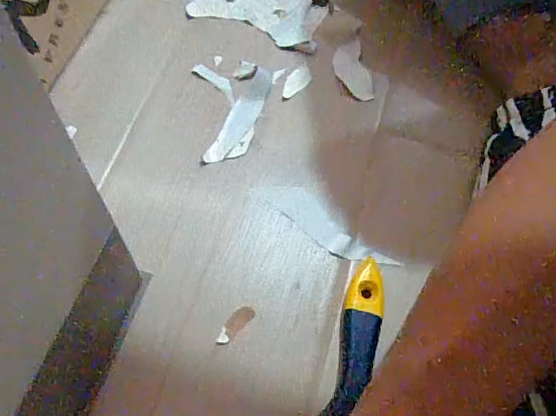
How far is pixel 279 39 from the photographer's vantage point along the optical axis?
47.0 cm

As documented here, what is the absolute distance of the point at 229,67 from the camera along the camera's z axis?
44.8 centimetres

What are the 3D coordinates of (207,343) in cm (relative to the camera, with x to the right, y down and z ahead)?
(-5.0, 9.6, 34.7)

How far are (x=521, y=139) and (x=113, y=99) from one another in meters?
0.332

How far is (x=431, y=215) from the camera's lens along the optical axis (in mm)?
396

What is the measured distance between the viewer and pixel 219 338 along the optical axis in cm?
34.8

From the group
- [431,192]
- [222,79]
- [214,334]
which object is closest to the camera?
[214,334]

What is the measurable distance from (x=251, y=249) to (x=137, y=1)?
262 mm

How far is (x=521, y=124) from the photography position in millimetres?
391

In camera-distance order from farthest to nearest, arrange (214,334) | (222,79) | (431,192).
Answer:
(222,79) > (431,192) > (214,334)

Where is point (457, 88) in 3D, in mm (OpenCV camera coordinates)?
(156, -105, 434)

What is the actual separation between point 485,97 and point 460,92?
0.021 metres

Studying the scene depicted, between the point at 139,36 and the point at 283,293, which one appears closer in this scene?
the point at 283,293

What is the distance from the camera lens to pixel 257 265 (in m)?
0.375

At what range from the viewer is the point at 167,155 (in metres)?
0.413

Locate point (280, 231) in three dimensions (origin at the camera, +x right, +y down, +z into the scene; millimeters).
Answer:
(2, 18, 390)

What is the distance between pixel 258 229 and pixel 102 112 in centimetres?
16.9

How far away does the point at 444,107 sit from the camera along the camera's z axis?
0.436 m

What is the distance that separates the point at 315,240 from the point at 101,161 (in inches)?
7.43

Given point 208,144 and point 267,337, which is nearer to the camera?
point 267,337

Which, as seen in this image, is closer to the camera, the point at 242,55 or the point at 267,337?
the point at 267,337

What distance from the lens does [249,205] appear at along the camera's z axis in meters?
0.400

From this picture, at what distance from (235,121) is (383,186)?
0.139 m
